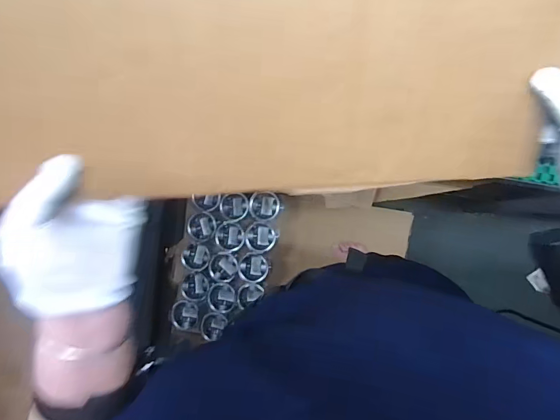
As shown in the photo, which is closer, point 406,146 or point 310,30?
point 310,30

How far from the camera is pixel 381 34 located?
0.894 feet

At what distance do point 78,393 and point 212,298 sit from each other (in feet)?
3.620

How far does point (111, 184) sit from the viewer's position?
1.064ft

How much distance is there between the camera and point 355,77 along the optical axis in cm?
28.9

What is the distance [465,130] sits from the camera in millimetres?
311

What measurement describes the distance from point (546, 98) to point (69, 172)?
14.29 inches

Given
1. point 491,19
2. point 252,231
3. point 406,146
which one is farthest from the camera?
point 252,231

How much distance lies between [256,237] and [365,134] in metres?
1.086

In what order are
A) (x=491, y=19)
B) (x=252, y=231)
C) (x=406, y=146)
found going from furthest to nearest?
(x=252, y=231), (x=406, y=146), (x=491, y=19)

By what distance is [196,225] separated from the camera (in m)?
1.414

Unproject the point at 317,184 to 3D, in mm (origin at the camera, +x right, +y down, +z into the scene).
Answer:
(32, -22, 329)

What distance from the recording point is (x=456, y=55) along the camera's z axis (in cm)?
27.8

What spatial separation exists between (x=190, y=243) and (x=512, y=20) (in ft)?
4.248

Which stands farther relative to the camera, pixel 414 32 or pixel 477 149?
pixel 477 149

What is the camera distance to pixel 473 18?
26.5 centimetres

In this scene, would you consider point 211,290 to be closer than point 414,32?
No

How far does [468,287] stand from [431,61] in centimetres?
78.7

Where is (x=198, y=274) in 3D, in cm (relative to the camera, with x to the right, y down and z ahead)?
(-29.7, 23.7, 141.0)

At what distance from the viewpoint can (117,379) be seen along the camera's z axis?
322 mm

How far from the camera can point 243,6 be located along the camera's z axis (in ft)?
0.830

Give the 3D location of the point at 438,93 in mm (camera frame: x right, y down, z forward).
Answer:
(125, -91, 294)

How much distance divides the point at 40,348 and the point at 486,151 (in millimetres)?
396
